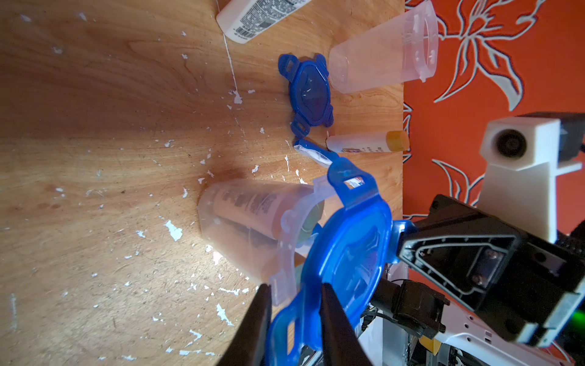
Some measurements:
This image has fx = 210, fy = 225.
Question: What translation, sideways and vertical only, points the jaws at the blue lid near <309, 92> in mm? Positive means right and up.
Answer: [20, 57]

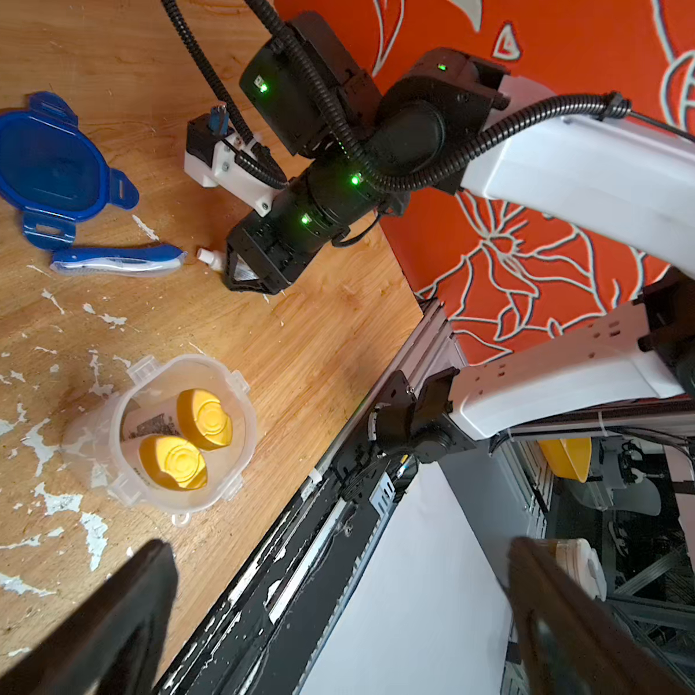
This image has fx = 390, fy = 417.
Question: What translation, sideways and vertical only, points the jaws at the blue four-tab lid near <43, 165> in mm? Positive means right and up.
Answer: [-238, 62]

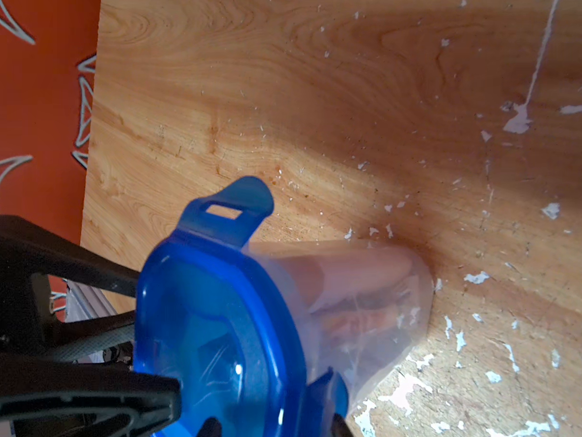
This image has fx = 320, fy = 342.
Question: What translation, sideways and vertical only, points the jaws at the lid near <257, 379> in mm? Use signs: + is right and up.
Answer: [-5, 17]

